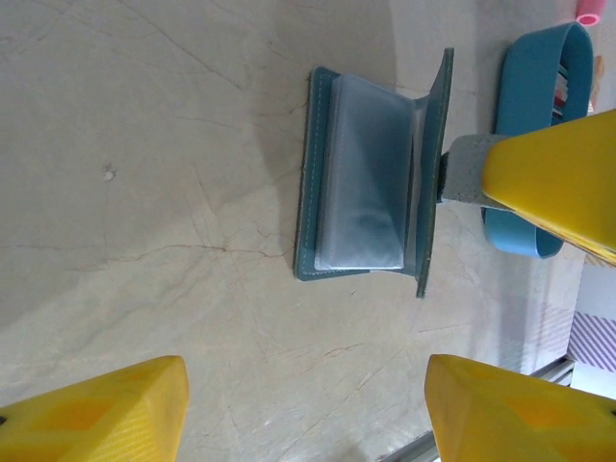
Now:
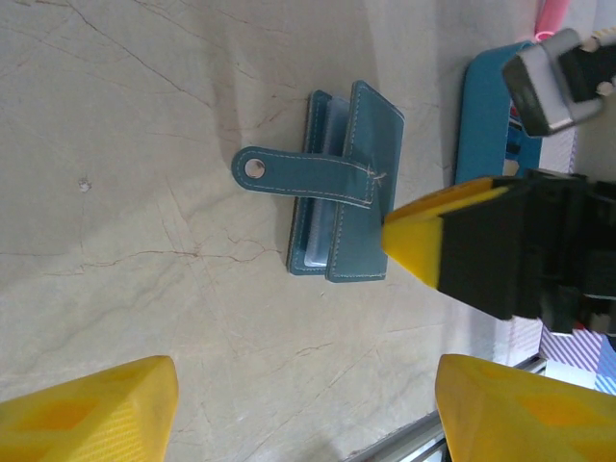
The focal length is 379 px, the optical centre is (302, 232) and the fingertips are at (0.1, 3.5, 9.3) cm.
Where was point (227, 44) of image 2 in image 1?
[259, 21]
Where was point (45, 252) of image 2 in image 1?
[67, 246]
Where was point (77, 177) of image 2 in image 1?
[101, 164]
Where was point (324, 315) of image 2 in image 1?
[355, 314]
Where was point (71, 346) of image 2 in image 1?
[94, 347]
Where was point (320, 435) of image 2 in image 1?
[347, 439]
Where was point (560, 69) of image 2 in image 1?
out of view
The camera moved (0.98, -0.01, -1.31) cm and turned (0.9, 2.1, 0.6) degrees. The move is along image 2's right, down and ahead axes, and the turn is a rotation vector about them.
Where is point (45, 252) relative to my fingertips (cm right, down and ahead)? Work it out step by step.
Same point in image 1: (67, 246)
Lens distortion: small
Corrected for the turn = (67, 246) rotated by (-0.9, -2.1, -0.6) degrees = (47, 255)
Shift in y = 255 - 252 = 3 px, too small to triangulate
Estimated depth ~ 13.2 cm
Right of the camera = (x - centre x) * depth / focal length = (45 - 302) * 13.2 / 379 = -9.0 cm
Down from the camera = (y - centre y) * depth / focal length = (252 - 232) * 13.2 / 379 = 0.7 cm
Offset = (right, down, depth) - fingertips = (-9.0, 0.7, 13.2) - (0.1, 3.5, 9.3) = (-9.1, -2.8, 3.9) cm
Between the fingers? no
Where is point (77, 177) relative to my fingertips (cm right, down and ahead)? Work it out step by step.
Same point in image 1: (101, 164)
Lens distortion: small
Corrected for the turn = (101, 164) rotated by (-0.9, -2.1, -0.6) degrees = (83, 171)
Shift in x = 83 - 77 = 6 px, too small to triangulate
Estimated depth ~ 13.6 cm
Right of the camera = (x - centre x) * depth / focal length = (77 - 302) * 13.6 / 379 = -8.1 cm
Down from the camera = (y - centre y) * depth / focal length = (177 - 232) * 13.6 / 379 = -2.0 cm
Offset = (right, down, depth) - fingertips = (-8.1, -2.0, 13.6) - (0.1, 3.5, 9.3) = (-8.2, -5.5, 4.3) cm
Between the fingers? no
